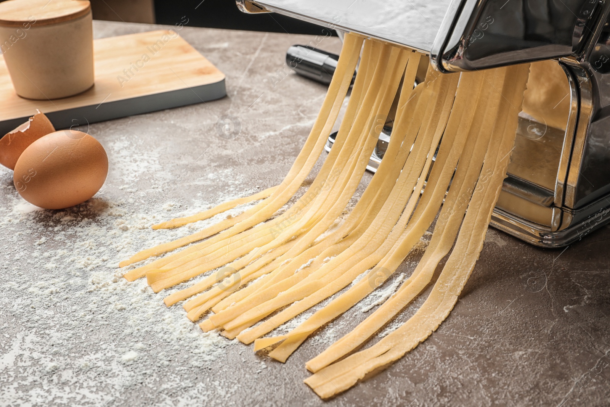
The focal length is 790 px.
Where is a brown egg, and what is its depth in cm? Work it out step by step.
Position in the image: (60, 170)
Edges: (15, 186), (105, 154)
Span in pixels = √((105 − 15)² + (186 − 154)²) = 96 px
Actual span ≈ 5.6 cm
Distance from the camera = focal length × actual span / span in pixels = 790 × 5.6 / 96 = 46.1 cm
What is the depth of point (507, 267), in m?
0.424
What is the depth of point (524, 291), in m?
0.407
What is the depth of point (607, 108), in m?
0.407
